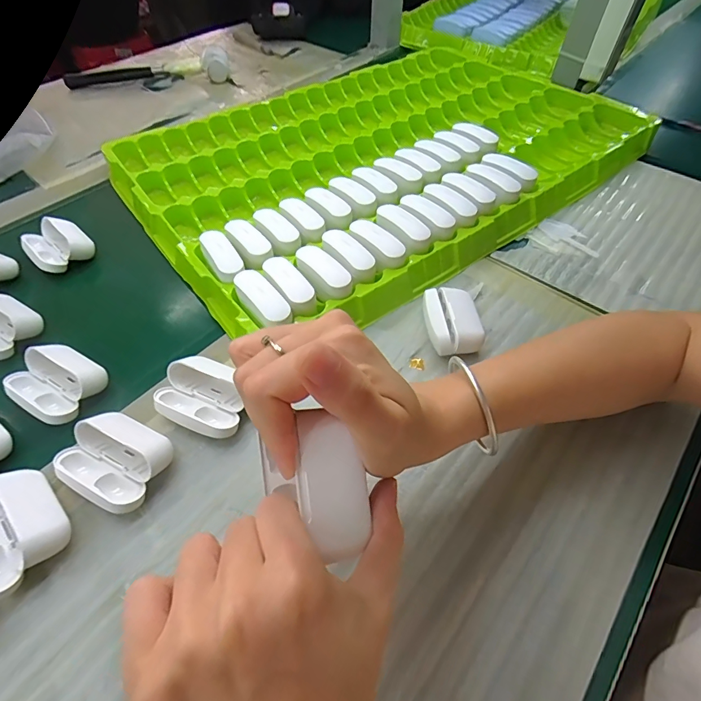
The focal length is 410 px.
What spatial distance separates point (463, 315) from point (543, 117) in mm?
421

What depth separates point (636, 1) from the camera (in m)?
0.50

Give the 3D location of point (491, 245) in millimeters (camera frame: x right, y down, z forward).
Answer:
(142, -106, 411)

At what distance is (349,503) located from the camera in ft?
0.55

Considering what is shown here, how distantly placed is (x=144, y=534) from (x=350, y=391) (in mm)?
205

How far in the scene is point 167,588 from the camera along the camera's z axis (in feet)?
0.50

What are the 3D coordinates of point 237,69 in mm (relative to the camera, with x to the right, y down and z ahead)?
(-199, -493, 715)

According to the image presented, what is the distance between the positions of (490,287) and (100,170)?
49.1 cm

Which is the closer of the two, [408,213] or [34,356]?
[34,356]

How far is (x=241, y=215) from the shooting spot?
1.538 feet

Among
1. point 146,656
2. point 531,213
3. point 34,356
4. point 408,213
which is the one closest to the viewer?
point 146,656

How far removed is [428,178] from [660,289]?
0.819ft

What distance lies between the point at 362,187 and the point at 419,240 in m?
0.10

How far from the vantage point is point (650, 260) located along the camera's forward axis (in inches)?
15.87

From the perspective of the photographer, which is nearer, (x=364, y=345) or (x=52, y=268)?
(x=364, y=345)

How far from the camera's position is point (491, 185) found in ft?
1.37

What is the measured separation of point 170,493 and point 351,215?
0.29 metres

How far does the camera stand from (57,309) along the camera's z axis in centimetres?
38.5

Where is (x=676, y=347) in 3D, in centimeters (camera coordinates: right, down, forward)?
(19.8, -0.2, 24.6)

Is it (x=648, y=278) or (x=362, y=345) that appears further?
(x=648, y=278)

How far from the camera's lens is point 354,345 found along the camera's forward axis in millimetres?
162

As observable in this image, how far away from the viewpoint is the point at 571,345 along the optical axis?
25.1cm

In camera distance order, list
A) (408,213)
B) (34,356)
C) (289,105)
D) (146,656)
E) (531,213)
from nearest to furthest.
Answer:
(146,656) → (34,356) → (408,213) → (531,213) → (289,105)
